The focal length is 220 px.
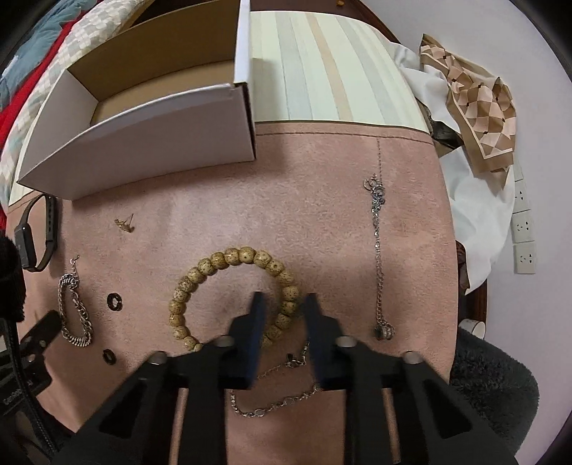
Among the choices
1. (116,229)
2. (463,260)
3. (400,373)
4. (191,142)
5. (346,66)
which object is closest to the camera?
(400,373)

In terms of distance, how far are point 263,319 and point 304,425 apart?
10.5 centimetres

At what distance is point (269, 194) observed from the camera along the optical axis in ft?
0.447

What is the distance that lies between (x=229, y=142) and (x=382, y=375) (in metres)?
0.131

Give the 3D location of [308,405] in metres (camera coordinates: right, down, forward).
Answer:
(0.017, 0.114, 0.124)

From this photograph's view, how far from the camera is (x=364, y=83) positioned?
15.0 cm

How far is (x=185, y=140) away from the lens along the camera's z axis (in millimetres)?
99

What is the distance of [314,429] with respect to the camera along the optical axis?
4.80 inches

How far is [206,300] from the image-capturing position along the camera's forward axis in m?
0.128

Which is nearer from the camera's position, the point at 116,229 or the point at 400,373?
the point at 400,373

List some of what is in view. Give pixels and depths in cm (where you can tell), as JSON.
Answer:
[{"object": "wooden bead bracelet", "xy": [235, 282]}, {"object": "thin silver bracelet", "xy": [275, 397]}, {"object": "long silver necklace", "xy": [378, 250]}, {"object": "small earring", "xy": [125, 223], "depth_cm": 12.9}, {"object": "open white cardboard box", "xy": [154, 118], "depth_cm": 7.4}, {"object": "striped cloth", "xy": [332, 72], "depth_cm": 15.0}]

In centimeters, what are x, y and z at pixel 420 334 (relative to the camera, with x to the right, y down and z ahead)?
(10.2, 6.9, 13.2)

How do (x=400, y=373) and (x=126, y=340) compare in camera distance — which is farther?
(x=126, y=340)

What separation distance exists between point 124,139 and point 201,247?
8.1cm

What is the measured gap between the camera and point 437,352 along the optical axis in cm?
13.2

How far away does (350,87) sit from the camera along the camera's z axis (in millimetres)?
149

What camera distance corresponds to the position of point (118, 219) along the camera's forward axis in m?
0.130

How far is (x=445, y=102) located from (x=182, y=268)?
2.535ft
